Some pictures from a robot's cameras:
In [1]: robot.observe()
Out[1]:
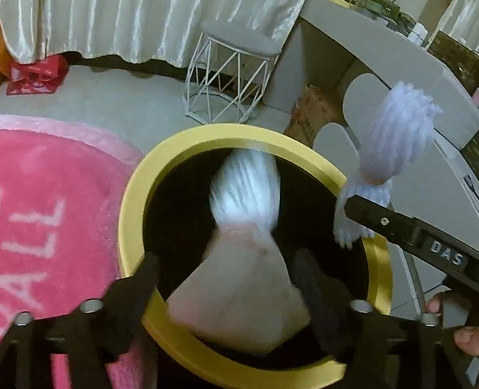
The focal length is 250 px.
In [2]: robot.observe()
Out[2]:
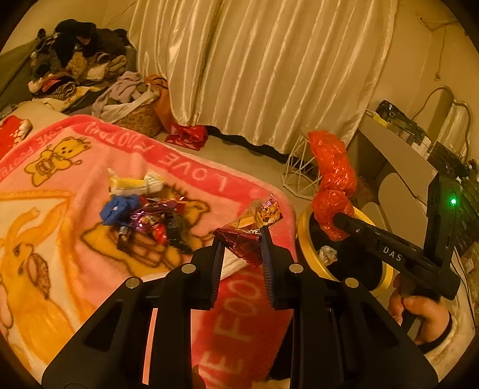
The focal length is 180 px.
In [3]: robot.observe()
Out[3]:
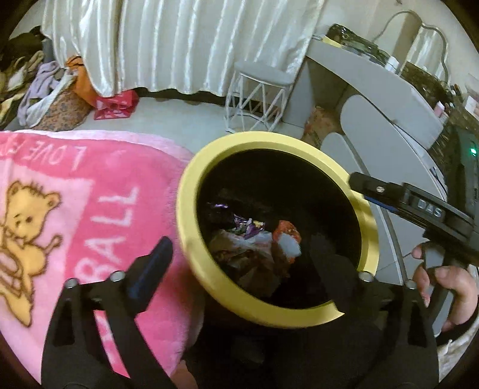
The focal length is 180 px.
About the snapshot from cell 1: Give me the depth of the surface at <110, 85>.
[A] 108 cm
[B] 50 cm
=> A
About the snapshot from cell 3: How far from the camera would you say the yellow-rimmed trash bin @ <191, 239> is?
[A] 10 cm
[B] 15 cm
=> B
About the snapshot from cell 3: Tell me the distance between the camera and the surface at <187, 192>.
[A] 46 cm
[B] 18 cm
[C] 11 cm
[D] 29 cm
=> B
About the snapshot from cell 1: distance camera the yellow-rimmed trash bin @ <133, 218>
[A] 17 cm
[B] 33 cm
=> A
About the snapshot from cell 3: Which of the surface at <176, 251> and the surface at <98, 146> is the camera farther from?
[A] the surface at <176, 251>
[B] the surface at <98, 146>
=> B
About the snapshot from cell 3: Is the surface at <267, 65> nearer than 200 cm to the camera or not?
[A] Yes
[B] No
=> A
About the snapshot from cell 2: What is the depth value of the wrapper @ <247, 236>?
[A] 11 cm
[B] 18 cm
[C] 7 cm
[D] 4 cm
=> A
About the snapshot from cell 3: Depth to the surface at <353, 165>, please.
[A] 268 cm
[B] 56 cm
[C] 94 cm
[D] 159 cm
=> B
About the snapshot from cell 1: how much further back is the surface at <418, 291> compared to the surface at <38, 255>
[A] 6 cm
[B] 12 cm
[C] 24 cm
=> C
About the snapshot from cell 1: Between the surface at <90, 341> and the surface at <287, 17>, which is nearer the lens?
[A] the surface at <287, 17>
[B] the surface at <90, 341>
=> B
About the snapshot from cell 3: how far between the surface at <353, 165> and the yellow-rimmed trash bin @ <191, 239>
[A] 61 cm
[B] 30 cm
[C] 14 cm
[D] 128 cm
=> A
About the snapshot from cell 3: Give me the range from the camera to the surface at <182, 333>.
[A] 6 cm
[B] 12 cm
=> B
